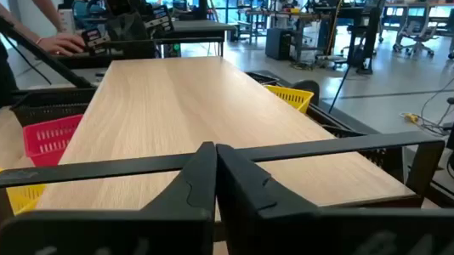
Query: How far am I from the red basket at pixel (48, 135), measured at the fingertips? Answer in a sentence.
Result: Distance from the claw tips to the red basket at pixel (48, 135) is estimated at 0.441 metres.
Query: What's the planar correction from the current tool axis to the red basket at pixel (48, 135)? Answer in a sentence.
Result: Aligning the claw with the red basket at pixel (48, 135) in the gripper's own frame takes 0.253 metres left and 0.158 metres down.
